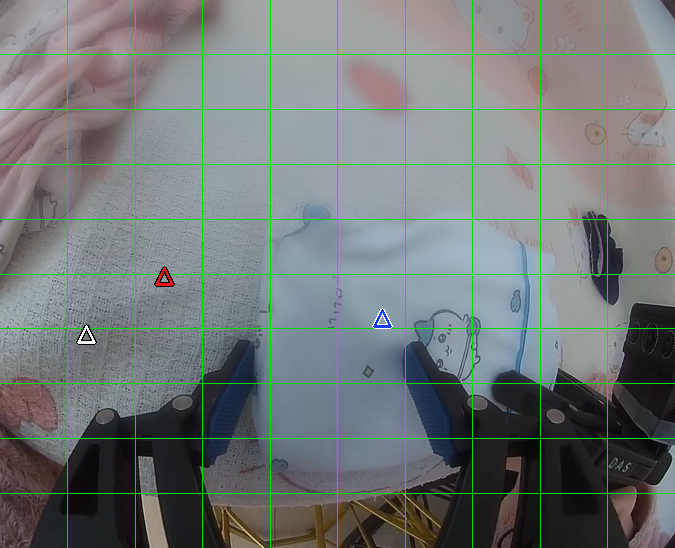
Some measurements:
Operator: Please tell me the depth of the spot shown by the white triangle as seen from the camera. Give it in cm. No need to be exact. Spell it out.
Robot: Eight centimetres.
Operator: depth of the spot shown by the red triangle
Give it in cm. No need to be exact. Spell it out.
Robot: Ten centimetres.
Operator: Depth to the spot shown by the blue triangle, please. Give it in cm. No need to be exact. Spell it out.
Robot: Twelve centimetres.
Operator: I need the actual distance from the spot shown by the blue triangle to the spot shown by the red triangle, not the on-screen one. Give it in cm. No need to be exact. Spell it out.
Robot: Nine centimetres.
